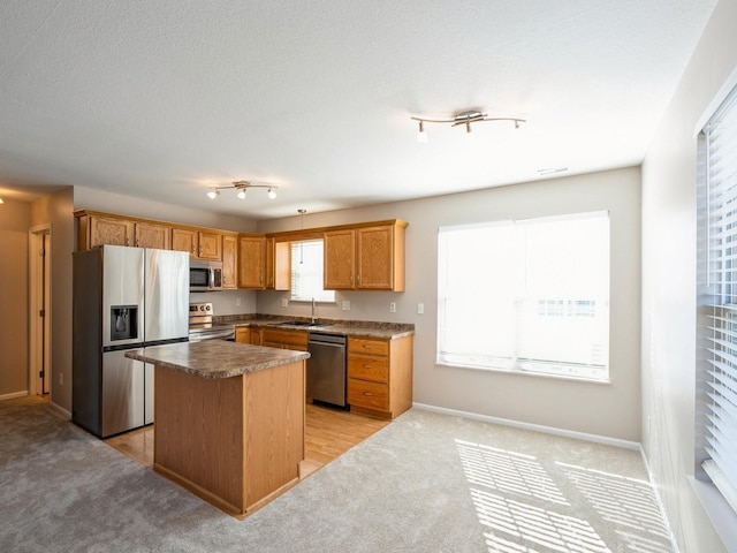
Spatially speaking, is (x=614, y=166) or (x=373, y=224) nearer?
(x=614, y=166)

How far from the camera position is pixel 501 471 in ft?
9.58

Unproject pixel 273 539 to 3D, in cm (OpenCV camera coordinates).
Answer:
(-55, 152, 212)

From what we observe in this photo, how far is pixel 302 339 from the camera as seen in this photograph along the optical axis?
4.82m

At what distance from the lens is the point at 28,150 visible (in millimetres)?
2998

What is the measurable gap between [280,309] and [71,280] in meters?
2.70

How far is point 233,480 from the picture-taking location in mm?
2410

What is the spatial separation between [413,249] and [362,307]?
3.59ft

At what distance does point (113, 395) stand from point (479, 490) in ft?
11.5

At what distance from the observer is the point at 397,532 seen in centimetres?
219

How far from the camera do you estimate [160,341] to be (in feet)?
13.4

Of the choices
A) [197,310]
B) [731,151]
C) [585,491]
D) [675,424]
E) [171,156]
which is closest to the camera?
[731,151]

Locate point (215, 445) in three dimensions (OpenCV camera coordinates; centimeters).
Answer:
(-105, 116, 252)

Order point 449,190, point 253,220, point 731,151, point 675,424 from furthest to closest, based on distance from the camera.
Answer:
point 253,220 > point 449,190 > point 675,424 > point 731,151

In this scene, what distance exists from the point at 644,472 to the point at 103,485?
4.14 m

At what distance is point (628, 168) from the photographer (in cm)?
338

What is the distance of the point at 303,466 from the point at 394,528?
1.05m

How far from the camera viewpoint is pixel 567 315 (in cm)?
366

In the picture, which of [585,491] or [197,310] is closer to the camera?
[585,491]

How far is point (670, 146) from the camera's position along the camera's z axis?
2.14 m

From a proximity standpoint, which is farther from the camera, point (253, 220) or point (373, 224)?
point (253, 220)

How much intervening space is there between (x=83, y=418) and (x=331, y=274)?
310 centimetres

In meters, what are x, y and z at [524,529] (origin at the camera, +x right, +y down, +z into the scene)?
(0.95, 1.54, 2.23)
